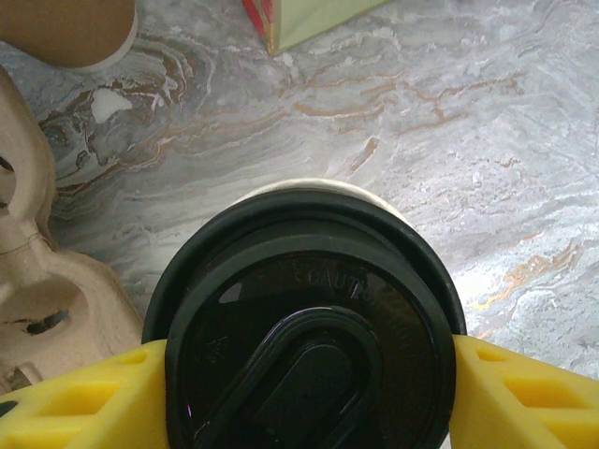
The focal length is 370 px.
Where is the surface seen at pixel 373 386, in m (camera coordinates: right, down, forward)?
(0.016, 0.037, 0.084)

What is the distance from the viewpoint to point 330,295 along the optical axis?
8.4 cm

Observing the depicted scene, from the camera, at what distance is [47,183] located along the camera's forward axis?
156 millimetres

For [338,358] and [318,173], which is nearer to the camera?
[338,358]

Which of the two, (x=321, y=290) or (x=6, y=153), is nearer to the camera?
(x=321, y=290)

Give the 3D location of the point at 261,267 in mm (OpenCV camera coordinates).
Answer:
(-9, 9, 82)

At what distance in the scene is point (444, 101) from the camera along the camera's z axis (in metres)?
0.221

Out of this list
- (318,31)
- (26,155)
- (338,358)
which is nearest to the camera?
(338,358)

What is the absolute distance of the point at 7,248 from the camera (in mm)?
150

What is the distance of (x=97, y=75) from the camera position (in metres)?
0.205

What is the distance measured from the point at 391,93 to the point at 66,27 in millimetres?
166

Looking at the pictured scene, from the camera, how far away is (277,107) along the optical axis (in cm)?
21.3

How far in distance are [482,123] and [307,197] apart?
0.177m

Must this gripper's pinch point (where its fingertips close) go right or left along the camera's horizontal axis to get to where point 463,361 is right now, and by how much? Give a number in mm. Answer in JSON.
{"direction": "right", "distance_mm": 34}

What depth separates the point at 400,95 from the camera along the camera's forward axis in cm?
21.9

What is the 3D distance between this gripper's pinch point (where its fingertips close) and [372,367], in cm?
1.7

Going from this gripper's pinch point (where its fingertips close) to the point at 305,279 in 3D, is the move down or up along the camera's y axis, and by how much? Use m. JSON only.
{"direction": "up", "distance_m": 0.023}

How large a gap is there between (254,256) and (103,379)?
38mm

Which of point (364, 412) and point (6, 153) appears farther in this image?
point (6, 153)

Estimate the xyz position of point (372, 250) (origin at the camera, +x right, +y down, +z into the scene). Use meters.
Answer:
(0.015, 0.006, 0.082)

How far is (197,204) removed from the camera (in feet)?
0.684

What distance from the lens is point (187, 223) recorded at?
0.683ft

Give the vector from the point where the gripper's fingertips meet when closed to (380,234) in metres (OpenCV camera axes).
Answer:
(0.019, -0.033, 0.005)

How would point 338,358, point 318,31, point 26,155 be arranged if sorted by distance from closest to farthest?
point 338,358 < point 26,155 < point 318,31

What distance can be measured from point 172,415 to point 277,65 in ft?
0.622

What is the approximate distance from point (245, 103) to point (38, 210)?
0.383 ft
